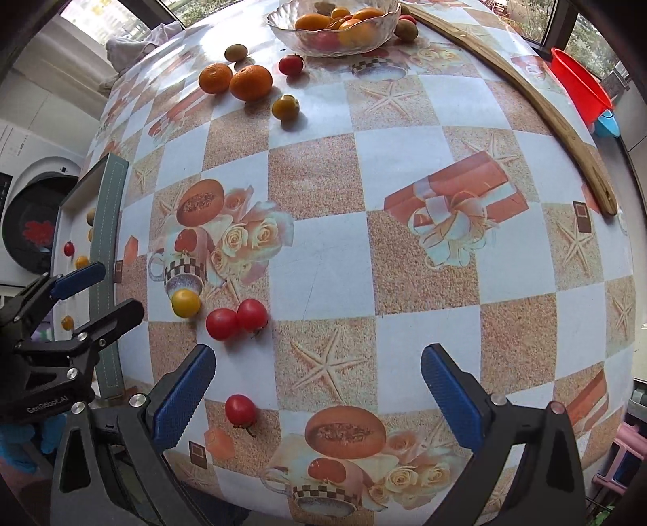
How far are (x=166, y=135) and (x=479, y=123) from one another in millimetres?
308

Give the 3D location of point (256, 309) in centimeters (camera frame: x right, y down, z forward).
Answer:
(-3.6, 2.0, 14.5)

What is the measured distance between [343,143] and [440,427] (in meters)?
0.200

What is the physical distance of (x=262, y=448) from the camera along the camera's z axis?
0.482 feet

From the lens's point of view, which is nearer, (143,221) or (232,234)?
(232,234)

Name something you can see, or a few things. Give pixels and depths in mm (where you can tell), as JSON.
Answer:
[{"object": "red tomato", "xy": [239, 410], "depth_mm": 137}, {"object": "yellow tomato", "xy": [186, 302], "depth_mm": 158}, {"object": "wooden strip", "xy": [544, 108]}, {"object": "red basin", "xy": [580, 85]}]

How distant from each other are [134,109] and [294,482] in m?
0.528

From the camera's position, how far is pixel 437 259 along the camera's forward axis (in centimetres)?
13.4

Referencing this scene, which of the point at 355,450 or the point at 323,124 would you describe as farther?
the point at 323,124

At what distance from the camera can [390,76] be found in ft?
0.499

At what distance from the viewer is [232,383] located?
0.524ft

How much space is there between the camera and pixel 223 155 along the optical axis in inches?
7.17

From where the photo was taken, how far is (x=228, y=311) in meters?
0.152

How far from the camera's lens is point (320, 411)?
0.143 m

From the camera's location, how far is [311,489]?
13.0 centimetres

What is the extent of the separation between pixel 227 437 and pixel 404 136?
0.259 metres

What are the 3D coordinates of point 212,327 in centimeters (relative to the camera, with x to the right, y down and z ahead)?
(-6.7, 3.3, 14.6)

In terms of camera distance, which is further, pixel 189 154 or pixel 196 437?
pixel 189 154
